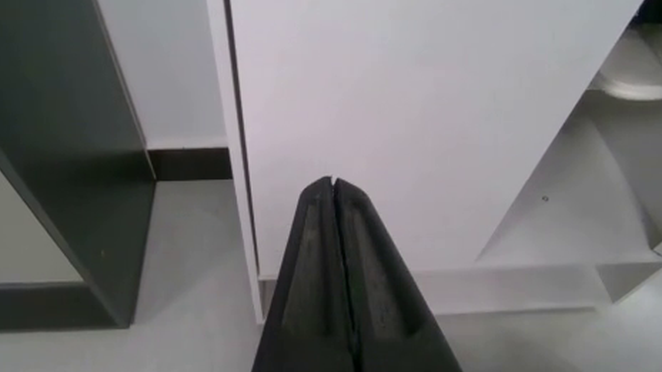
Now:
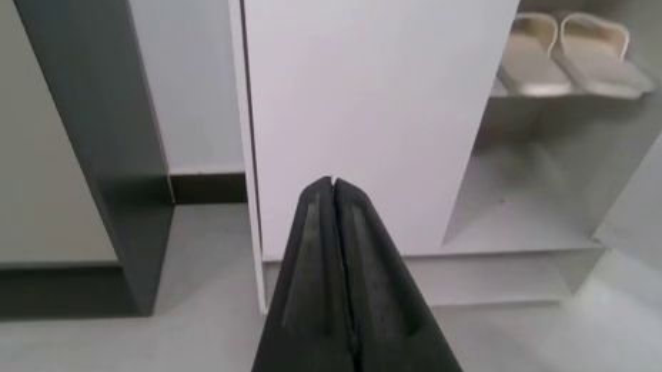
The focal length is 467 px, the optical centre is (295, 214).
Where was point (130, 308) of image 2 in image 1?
[104, 319]
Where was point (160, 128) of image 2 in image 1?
[132, 97]
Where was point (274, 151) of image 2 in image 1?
[275, 172]
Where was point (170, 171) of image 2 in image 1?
[148, 145]
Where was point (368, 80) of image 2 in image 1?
[410, 88]
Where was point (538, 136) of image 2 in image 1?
[592, 109]
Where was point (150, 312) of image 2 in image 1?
[130, 321]
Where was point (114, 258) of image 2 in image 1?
[80, 276]
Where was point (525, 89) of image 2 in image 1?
[613, 87]
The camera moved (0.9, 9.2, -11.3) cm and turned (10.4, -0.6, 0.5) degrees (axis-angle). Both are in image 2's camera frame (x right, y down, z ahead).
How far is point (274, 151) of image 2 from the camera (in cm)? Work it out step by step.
In image 1: (275, 172)
Lens distortion: small
With the camera's turn undone = (275, 172) rotated by (-10.4, 0.6, -0.5) degrees = (280, 257)
Disparity in y = 257 - 151 = 106 px
Pixels from centre = 257 - 214 = 43 px
Depth = (focal length * move down - pixels from centre * move ahead) / disparity = (467 * 9.2 - 43 * (-11.3)) / 106 = (4296.4 - (-485.9)) / 106 = 4782.3 / 106 = 45.1 cm
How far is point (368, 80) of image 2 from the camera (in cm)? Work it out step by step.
In image 1: (410, 88)
Lens distortion: small
With the camera's turn undone = (410, 88) rotated by (-10.4, 0.6, -0.5) degrees = (411, 174)
Disparity in y = 174 - 80 = 94 px
Pixels from centre = 174 - 214 = -40 px
Depth = (focal length * move down - pixels from centre * move ahead) / disparity = (467 * 9.2 - (-40) * (-11.3)) / 94 = (4296.4 - 452) / 94 = 3844.4 / 94 = 40.9 cm
